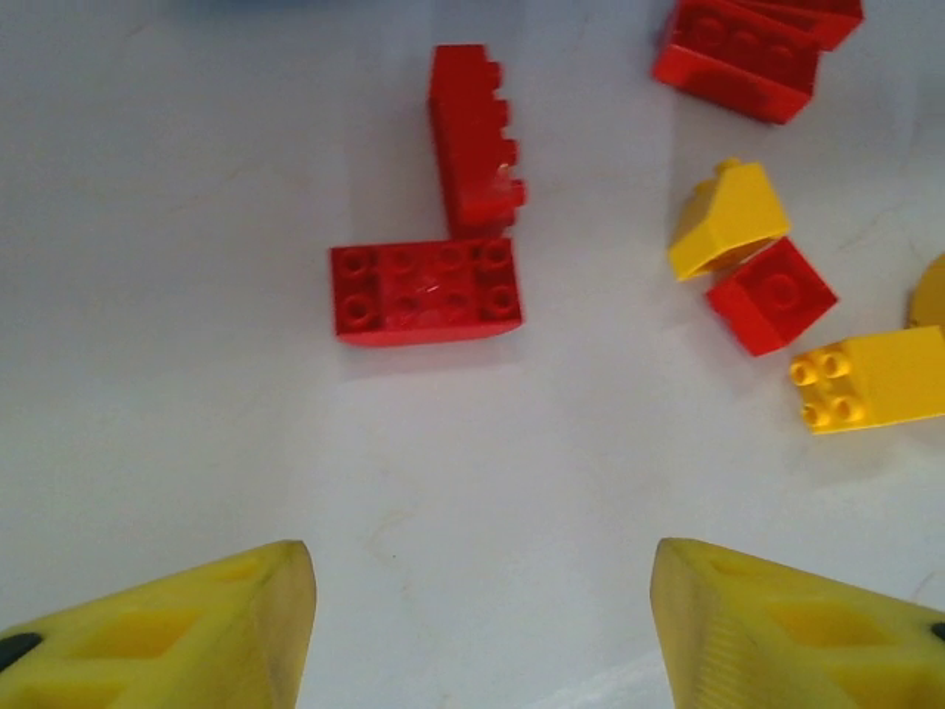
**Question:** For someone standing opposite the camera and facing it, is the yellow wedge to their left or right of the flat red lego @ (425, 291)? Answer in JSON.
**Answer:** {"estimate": "left"}

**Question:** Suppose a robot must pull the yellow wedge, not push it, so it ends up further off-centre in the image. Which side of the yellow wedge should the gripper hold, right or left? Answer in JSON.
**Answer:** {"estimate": "right"}

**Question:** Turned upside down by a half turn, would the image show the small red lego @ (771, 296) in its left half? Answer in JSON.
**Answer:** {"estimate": "yes"}

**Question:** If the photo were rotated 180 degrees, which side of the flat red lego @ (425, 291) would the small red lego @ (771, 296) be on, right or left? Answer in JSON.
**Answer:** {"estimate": "left"}

